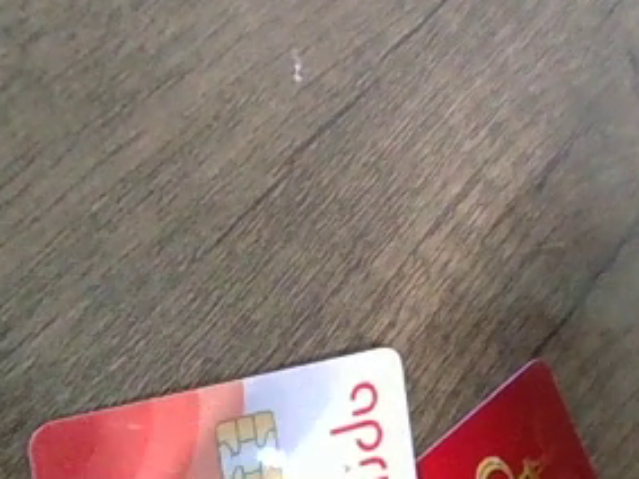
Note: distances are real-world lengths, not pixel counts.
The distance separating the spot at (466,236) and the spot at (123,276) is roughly 2.2 inches.
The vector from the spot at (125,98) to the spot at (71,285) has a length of 1.0 inches.
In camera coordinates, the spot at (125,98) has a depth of 4.7 inches.
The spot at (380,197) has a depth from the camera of 5.4 inches.
